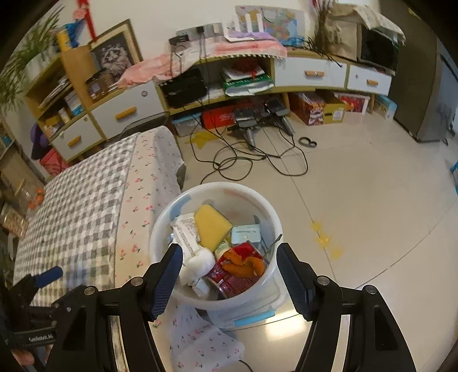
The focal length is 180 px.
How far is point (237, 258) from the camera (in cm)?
22.6
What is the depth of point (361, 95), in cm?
78.1
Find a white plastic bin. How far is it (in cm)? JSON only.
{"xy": [239, 203], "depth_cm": 29.3}
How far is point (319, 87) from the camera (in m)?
0.726
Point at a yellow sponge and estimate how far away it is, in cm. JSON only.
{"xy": [212, 225], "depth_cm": 28.1}
